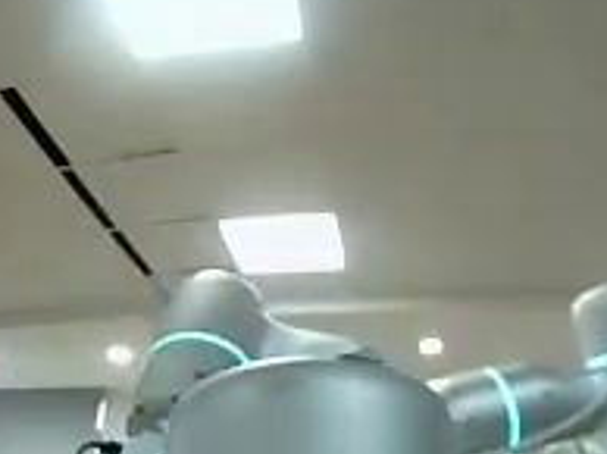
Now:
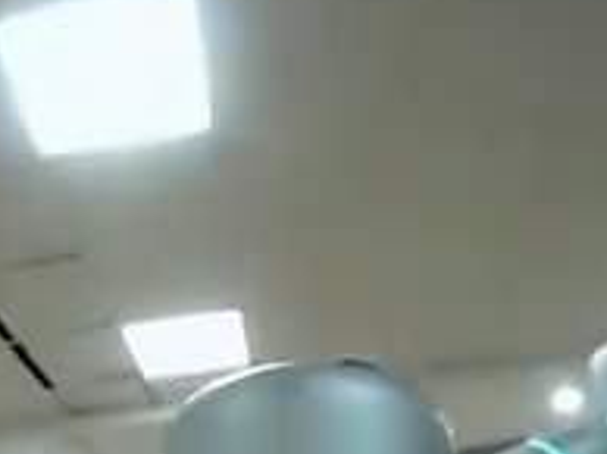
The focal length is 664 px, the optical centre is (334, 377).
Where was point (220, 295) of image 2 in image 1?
[316, 198]
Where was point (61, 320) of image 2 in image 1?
[159, 212]
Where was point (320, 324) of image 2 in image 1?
[417, 235]
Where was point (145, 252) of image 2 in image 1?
[241, 152]
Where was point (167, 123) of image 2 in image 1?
[260, 33]
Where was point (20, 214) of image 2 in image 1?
[119, 111]
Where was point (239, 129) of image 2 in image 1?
[331, 43]
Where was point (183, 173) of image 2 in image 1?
[277, 79]
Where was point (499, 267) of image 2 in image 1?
[596, 198]
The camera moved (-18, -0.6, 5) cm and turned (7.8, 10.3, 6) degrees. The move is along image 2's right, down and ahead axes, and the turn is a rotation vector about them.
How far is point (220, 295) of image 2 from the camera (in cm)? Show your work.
Match in image 1: (316, 198)
Lens distortion: small
Without the rotation = (316, 198) rotated by (-7.8, -10.3, -6) degrees = (183, 298)
Disparity in x = 183 − 220 = -37 px
Pixels from centre = 183 − 334 = -151 px
Depth = (focal length × move right − pixels from centre × move ahead) ÷ disparity = (664 × (-18) − (-151) × 5) ÷ (-37) = (-11952 − (-755)) ÷ (-37) = -11197 ÷ (-37) = 302.6 cm
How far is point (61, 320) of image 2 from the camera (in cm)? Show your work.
Match in image 1: (159, 212)
Lens distortion: too large to triangulate
Depth by eye ≈ 297.4 cm
